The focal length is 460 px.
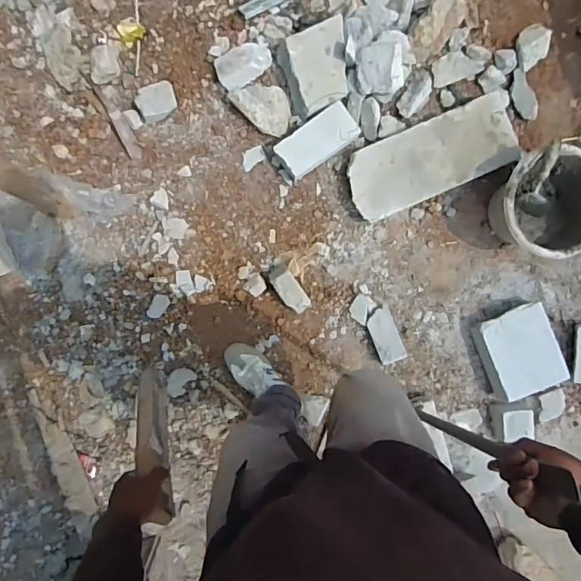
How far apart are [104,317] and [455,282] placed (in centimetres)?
104.9

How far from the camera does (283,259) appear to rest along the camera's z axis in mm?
1350

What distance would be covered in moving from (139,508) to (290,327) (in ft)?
2.597

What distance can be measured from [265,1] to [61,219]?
2.822 ft

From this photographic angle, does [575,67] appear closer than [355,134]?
No

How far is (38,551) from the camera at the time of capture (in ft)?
4.323

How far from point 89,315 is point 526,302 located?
1.300 m

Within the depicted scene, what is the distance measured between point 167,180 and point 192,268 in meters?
0.266

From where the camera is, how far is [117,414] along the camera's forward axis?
1.348 m

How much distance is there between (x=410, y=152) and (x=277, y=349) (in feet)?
2.236

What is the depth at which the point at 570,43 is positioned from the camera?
1410 millimetres

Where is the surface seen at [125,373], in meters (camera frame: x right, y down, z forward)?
(-0.488, 0.246, 1.358)

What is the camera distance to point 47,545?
1308mm

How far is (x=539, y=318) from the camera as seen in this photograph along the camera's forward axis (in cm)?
134.5

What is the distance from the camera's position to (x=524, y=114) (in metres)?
1.374

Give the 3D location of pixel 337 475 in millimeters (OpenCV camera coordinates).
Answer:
(43, 168, 416)

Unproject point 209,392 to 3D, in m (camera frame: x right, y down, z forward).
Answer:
(-0.240, 0.303, 1.363)

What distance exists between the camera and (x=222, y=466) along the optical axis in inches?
30.25

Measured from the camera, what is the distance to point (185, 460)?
1350 millimetres
